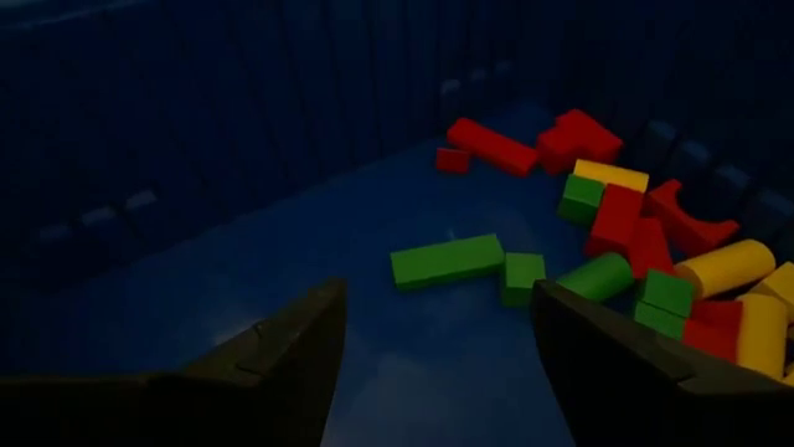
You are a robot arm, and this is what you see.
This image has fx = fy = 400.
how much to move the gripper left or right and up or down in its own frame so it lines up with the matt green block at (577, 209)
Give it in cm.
14.0 centimetres right, 5.2 centimetres down
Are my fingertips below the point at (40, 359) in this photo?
no
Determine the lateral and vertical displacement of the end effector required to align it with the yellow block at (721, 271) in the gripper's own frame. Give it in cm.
22.1 centimetres right, 7.7 centimetres down
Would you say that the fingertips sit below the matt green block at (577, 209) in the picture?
yes
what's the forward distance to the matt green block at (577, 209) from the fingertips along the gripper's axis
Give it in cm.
23.0 centimetres
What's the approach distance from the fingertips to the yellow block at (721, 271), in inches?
6.4 inches
